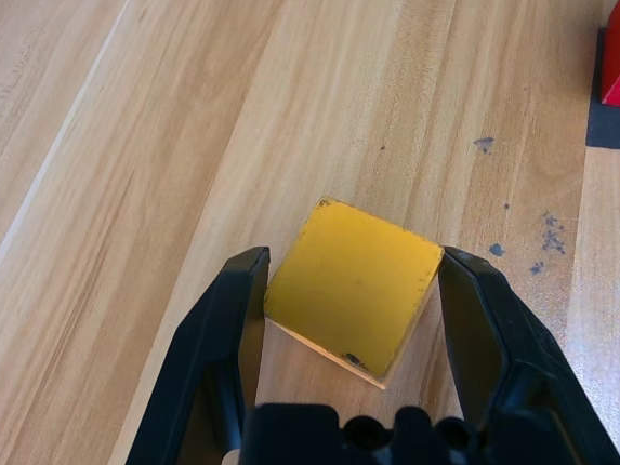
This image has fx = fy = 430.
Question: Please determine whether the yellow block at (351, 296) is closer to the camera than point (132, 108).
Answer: Yes

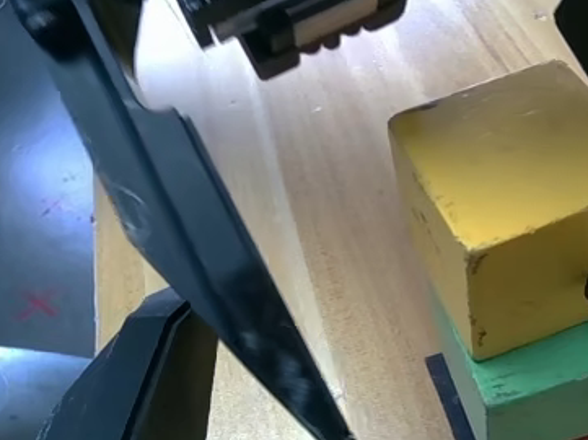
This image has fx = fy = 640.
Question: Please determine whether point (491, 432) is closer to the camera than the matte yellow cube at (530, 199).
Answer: No

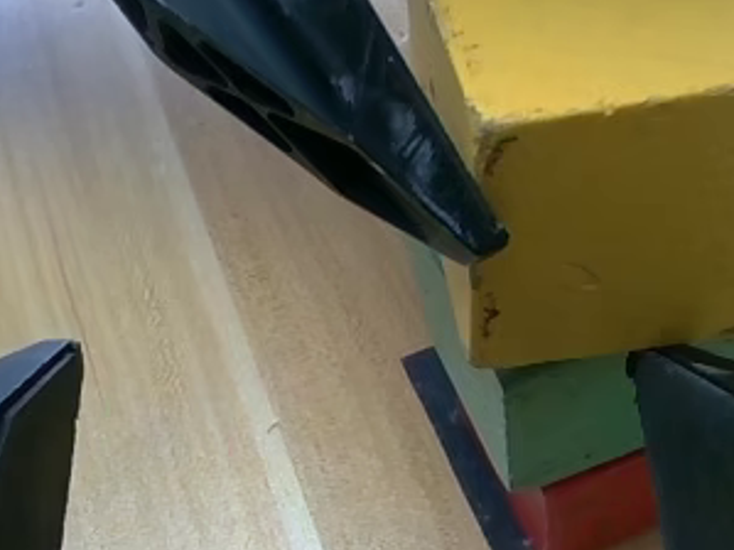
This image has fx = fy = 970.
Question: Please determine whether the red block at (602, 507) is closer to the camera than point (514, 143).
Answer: No

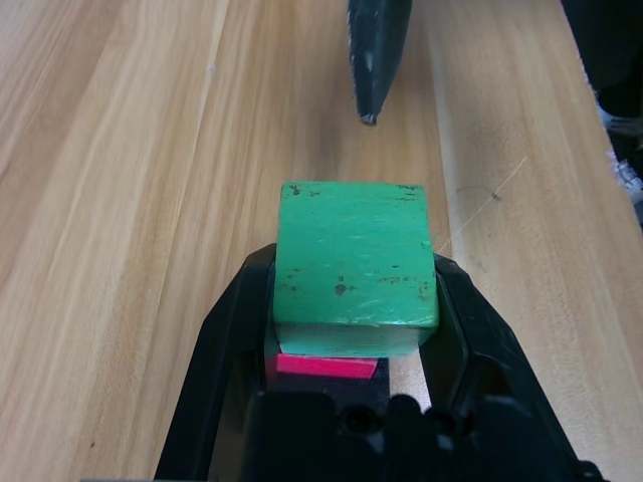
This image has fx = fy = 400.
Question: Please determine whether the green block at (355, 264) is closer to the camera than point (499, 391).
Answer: No

